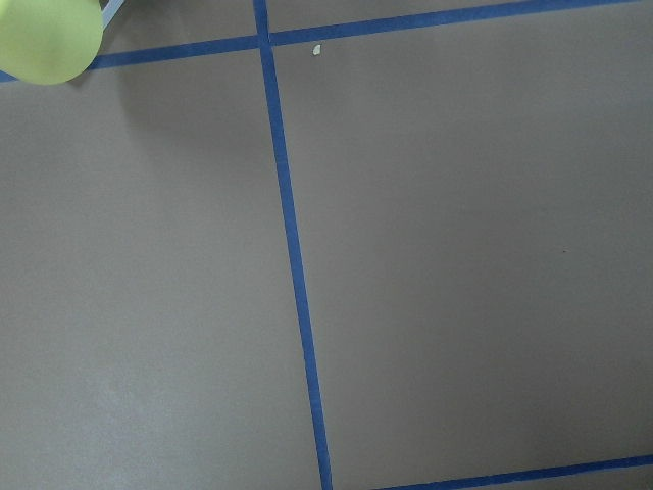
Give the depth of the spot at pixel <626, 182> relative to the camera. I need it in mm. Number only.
386
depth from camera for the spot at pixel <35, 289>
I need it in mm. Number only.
396
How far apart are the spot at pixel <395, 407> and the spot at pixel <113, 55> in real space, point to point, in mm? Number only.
370
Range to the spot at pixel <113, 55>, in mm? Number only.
365
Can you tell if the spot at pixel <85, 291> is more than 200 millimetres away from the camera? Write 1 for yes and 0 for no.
1
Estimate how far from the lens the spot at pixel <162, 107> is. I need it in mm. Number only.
372
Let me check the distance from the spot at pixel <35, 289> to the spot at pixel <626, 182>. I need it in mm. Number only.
497
